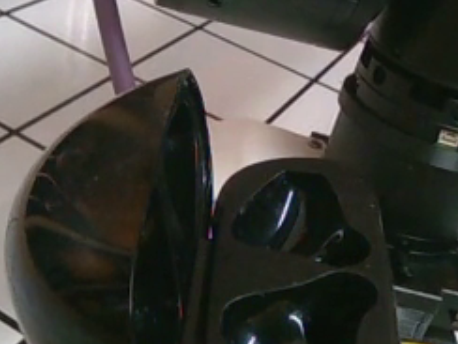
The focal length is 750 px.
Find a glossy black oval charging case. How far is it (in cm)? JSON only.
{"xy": [267, 286], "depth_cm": 7.7}
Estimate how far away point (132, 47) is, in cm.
52.0
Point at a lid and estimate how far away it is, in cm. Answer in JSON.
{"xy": [113, 211], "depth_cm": 6.7}
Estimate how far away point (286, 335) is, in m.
0.076
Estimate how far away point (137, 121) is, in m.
0.079
